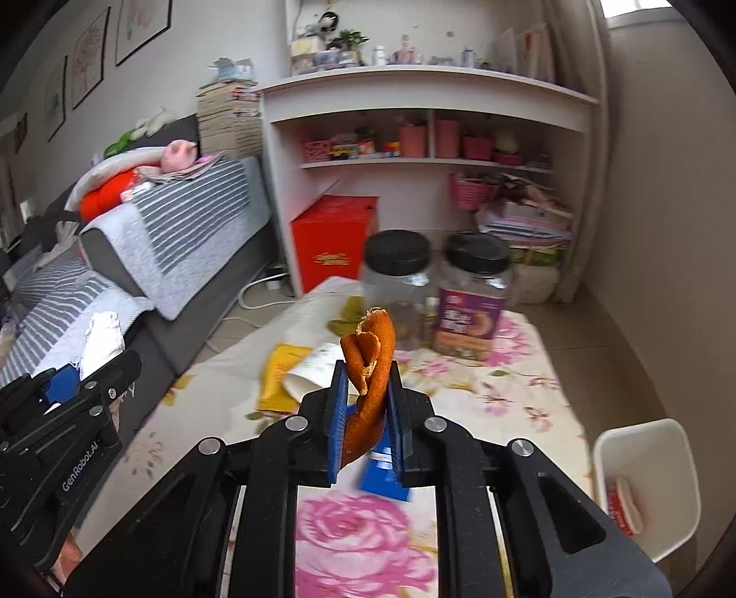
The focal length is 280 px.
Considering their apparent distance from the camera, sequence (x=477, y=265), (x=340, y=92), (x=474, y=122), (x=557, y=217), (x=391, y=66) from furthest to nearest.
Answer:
(x=474, y=122), (x=557, y=217), (x=340, y=92), (x=391, y=66), (x=477, y=265)

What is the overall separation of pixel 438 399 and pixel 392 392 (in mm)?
288

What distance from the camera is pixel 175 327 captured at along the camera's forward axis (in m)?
0.655

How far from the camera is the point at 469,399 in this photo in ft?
1.122

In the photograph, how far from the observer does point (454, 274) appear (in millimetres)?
346

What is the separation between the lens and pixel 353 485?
0.861 feet

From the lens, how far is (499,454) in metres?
0.065

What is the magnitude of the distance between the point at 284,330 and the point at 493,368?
0.355 meters

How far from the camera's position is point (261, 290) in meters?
1.082

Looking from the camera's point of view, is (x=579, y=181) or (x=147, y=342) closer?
(x=147, y=342)

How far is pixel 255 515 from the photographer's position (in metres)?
0.042

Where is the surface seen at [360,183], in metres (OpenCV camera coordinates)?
(-0.036, -0.508, 1.158)

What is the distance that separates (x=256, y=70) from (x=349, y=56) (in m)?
0.406

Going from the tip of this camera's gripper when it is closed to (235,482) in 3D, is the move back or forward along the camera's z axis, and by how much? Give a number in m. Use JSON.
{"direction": "back", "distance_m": 0.068}

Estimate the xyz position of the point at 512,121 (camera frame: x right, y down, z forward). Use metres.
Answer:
(0.584, -0.725, 0.872)

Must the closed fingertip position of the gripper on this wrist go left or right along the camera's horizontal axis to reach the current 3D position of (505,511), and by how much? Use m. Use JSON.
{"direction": "right", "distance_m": 0.034}

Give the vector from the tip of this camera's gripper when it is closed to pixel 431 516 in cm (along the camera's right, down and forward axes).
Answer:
(6.3, 18.7, 9.5)

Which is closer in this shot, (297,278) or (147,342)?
(147,342)

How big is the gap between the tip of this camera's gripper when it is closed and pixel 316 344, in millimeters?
338

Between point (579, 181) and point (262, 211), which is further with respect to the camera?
point (262, 211)

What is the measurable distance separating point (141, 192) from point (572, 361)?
136.1 centimetres

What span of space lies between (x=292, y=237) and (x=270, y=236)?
13.21 inches

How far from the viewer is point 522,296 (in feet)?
2.852

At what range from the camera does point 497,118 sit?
2.912ft

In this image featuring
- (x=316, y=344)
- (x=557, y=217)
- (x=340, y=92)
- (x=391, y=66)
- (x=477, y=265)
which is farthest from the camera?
(x=557, y=217)

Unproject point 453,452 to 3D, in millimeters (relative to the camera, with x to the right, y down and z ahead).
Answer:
(22, 39, 62)

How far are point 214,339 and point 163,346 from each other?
0.795ft
